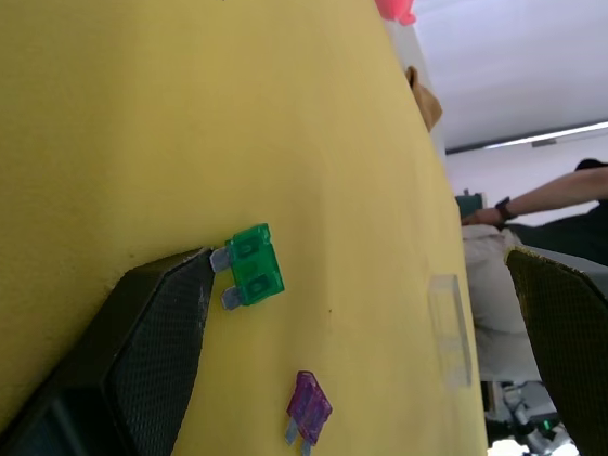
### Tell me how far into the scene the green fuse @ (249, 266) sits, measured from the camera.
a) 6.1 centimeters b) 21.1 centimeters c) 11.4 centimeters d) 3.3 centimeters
c) 11.4 centimeters

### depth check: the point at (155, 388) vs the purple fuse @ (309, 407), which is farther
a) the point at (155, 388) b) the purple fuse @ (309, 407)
b) the purple fuse @ (309, 407)

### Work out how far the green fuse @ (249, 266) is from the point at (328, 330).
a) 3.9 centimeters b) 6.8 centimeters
b) 6.8 centimeters

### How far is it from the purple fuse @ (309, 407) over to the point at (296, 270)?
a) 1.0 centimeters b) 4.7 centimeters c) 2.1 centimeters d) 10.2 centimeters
b) 4.7 centimeters

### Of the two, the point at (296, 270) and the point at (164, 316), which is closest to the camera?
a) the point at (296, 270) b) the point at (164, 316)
b) the point at (164, 316)

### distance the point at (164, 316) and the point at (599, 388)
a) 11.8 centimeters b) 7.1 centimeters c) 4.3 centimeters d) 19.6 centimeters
b) 7.1 centimeters

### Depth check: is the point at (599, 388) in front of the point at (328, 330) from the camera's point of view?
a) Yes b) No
a) Yes

